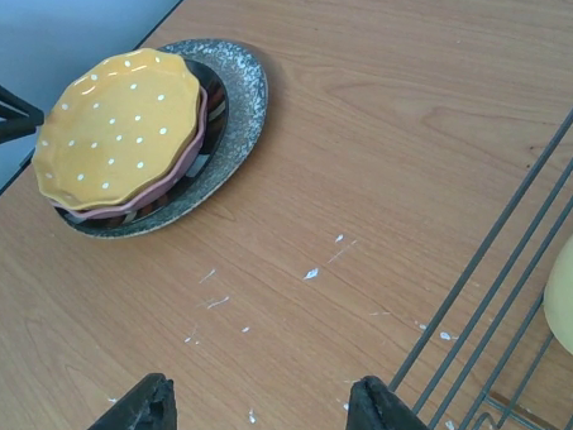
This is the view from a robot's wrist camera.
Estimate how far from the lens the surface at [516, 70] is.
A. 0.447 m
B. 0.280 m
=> A
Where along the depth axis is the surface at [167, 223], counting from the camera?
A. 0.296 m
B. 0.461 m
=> B
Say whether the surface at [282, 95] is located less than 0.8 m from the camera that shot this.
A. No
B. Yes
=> B
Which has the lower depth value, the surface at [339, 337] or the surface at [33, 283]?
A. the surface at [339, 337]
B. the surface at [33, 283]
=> A
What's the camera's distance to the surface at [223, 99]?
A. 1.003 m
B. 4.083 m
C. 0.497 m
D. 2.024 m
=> C
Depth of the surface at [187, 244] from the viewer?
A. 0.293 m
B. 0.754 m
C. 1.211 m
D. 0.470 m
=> D
